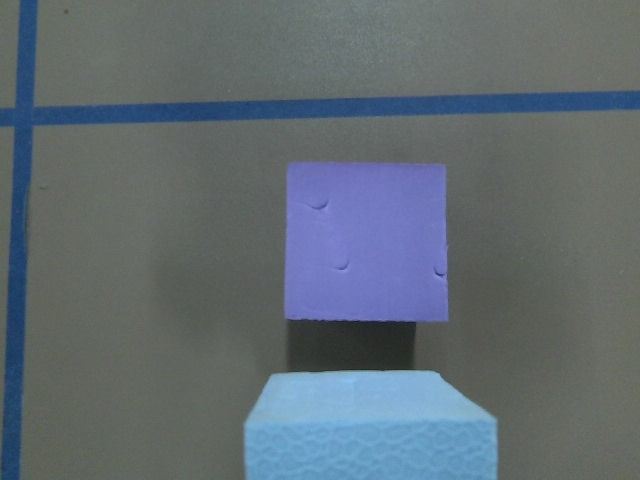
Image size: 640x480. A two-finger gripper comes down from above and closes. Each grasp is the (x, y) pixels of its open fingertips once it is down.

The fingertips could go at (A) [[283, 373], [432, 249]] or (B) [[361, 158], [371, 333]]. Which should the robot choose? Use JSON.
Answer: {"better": "B", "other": "finger_hits_object"}

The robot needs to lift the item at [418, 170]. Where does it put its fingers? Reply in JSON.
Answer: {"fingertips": [[265, 244], [453, 245]]}

